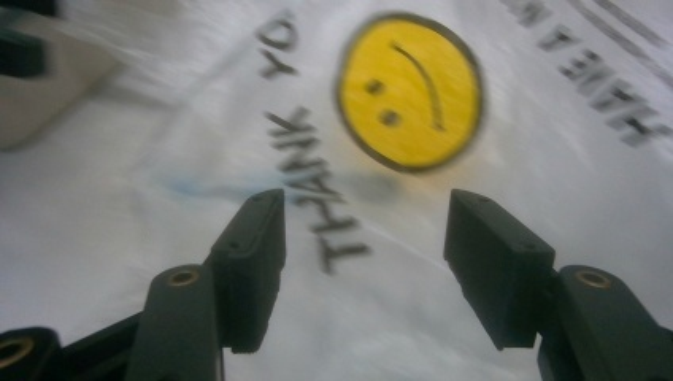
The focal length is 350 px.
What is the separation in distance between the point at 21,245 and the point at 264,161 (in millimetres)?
187

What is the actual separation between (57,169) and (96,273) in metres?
0.119

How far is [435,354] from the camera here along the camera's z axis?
0.174 m

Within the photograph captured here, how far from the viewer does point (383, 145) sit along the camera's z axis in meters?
0.235

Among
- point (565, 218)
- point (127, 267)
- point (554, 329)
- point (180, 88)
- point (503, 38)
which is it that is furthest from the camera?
point (180, 88)

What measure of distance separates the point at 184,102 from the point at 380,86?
18.3 cm

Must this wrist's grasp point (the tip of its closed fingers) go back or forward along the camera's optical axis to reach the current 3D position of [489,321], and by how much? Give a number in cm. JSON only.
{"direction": "back", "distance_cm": 3.5}

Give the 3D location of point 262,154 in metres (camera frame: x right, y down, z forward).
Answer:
(-0.055, -0.027, 0.261)

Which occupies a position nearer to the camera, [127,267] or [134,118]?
[127,267]

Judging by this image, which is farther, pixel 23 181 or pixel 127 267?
pixel 23 181

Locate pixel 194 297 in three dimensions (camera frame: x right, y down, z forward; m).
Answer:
(-0.026, 0.019, 0.062)

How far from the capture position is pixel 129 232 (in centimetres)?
24.2

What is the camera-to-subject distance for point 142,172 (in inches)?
10.69

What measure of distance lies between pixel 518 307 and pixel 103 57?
14.77 inches

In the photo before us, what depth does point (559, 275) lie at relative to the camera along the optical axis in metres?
0.068

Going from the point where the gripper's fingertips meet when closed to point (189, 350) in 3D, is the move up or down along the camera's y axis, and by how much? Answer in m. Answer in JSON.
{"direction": "down", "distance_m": 0.017}

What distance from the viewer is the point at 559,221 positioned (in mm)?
193

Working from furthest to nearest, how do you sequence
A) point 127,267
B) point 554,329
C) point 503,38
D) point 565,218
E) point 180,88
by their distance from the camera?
point 180,88
point 503,38
point 127,267
point 565,218
point 554,329

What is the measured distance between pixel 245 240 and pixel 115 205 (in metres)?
0.233

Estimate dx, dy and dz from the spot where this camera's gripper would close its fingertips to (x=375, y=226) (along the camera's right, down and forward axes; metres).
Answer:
(0.016, 0.016, 0.102)

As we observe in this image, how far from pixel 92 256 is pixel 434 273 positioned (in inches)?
8.91

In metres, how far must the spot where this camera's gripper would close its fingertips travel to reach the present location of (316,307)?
0.104

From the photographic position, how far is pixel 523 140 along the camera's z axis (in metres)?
0.225

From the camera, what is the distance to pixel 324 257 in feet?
0.687

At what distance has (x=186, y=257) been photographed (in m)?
0.224

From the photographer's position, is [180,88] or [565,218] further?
[180,88]

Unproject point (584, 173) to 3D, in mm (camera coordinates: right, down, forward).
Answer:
(149, -10, 205)
